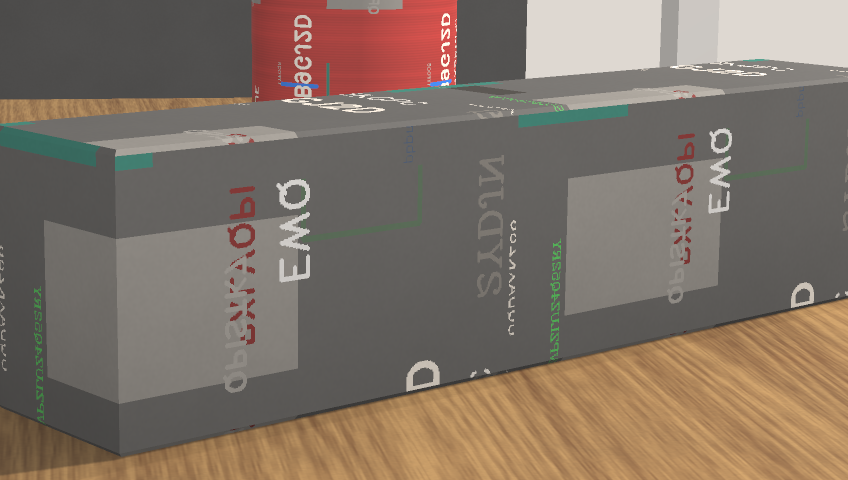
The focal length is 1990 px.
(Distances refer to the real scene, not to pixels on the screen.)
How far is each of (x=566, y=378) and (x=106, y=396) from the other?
8.3 cm

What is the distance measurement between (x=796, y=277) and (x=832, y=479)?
0.354 ft

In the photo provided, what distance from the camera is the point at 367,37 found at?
0.46 metres

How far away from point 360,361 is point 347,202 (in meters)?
0.03

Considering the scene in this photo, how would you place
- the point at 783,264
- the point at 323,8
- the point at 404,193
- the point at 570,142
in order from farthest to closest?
the point at 323,8 > the point at 783,264 > the point at 570,142 > the point at 404,193

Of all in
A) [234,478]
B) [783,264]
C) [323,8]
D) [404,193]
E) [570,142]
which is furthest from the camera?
[323,8]

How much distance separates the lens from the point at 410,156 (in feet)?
1.02

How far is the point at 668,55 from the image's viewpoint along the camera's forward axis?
2.16 metres

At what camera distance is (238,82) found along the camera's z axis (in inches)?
35.59

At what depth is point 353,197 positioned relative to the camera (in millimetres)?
304

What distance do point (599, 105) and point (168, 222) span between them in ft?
0.29

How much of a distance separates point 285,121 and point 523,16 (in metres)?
0.62

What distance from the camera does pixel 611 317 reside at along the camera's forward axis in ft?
1.14

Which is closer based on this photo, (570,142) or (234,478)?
(234,478)

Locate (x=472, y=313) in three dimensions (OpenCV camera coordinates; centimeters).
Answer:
(0.8, 1.2, 32.4)

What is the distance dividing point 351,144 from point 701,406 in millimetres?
69

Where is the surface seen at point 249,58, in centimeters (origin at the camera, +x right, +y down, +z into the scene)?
(-7.9, -8.2, 90.3)

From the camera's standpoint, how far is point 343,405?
1.013ft

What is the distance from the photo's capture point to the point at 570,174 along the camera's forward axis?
335 mm

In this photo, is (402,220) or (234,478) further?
(402,220)

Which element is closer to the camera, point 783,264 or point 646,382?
point 646,382

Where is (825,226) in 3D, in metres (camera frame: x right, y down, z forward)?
(0.078, -0.003, 0.384)

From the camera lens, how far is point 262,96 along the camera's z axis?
0.47 meters
